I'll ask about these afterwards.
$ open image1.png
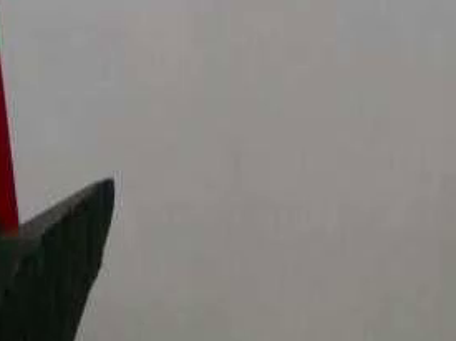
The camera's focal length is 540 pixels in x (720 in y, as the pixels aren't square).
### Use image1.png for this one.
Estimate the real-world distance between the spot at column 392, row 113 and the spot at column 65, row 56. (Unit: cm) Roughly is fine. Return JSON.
{"value_cm": 26}

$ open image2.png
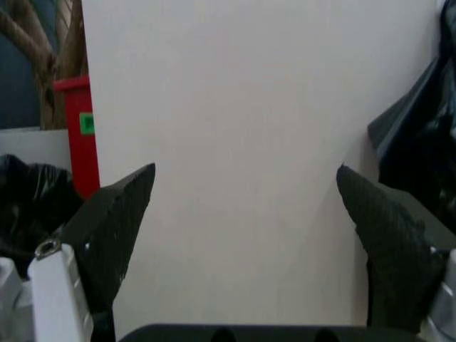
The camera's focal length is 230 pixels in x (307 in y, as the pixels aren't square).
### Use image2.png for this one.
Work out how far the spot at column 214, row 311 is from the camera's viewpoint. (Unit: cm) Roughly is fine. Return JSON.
{"value_cm": 47}

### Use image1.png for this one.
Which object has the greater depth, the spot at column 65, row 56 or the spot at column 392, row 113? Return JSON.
{"value": "spot at column 65, row 56"}

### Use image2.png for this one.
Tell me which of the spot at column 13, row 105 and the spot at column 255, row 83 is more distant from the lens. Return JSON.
{"value": "spot at column 13, row 105"}

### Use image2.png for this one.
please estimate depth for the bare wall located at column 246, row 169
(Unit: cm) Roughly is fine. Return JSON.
{"value_cm": 42}

